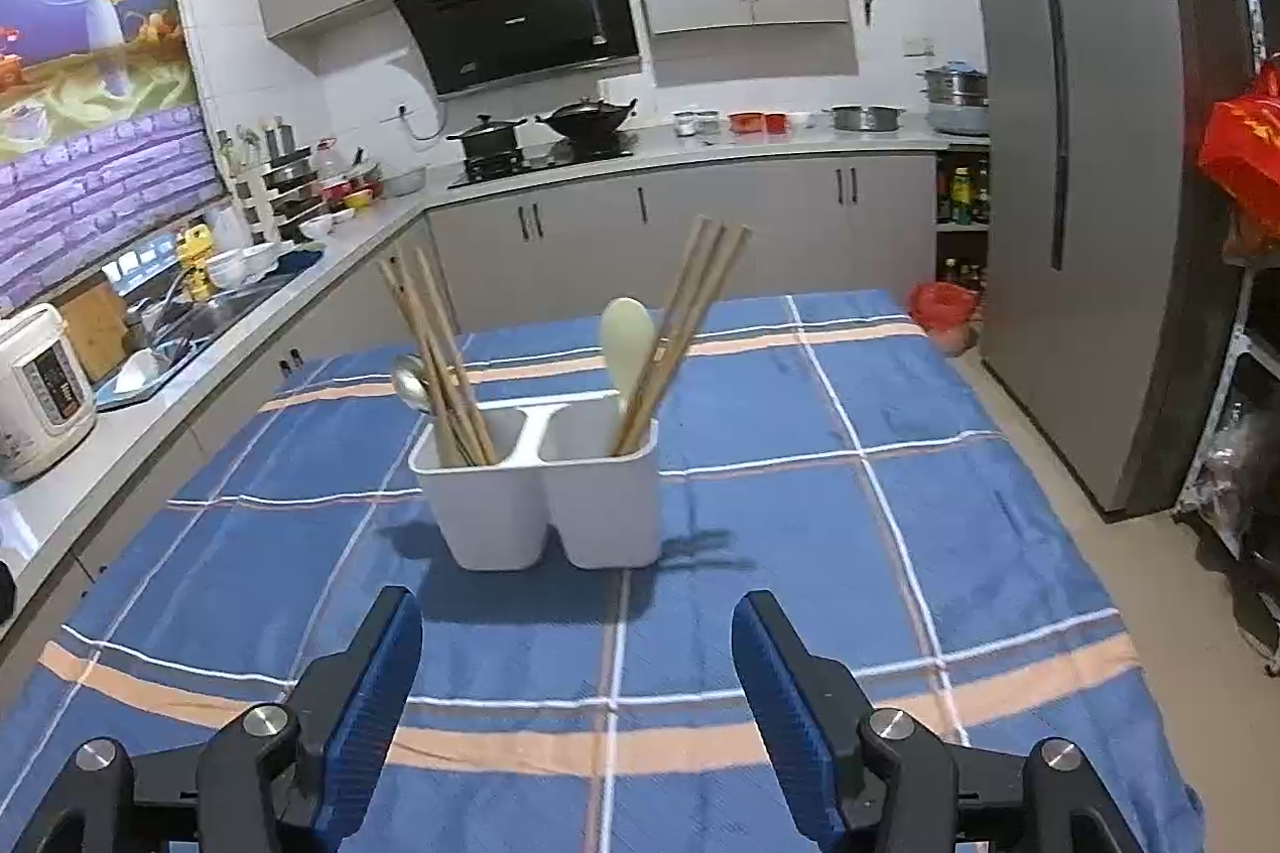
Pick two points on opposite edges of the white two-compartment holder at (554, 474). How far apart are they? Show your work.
Physical size ≈ 14.7 cm
Opposite edges: (420, 487), (657, 478)
Size in pixels = √((657 - 420)² + (487 - 478)²) = 237 px
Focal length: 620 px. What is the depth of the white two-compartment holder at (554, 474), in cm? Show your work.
Depth = focal length · physical size / size in pixels = 620 · 14.7 / 237 = 38.5 cm
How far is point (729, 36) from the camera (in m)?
2.192
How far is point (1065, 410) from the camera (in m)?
1.364
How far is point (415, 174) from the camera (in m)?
2.442
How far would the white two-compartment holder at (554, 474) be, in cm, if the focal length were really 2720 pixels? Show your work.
Depth = focal length · physical size / size in pixels = 2720 · 14.7 / 237 = 168.7 cm
